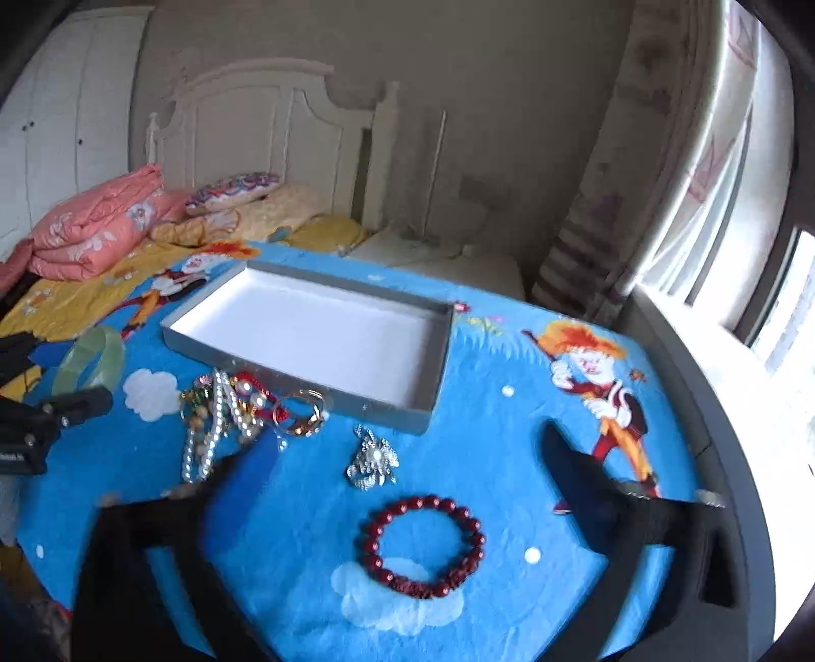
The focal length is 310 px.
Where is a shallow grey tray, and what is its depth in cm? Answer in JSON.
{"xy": [369, 346], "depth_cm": 33.1}
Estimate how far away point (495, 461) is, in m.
0.241
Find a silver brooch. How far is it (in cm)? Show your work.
Position in the image: (375, 463)
Endpoints: (355, 456), (398, 464)
Apparent size = √((398 − 355)² + (464 − 456)²) = 44 px
Physical size ≈ 3.3 cm
Distance = focal length × physical size ÷ apparent size = 310 × 3.3 ÷ 44 = 23.2 cm
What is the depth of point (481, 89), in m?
0.807
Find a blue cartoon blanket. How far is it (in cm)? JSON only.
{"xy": [522, 366], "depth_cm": 35.0}
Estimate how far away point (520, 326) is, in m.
0.419
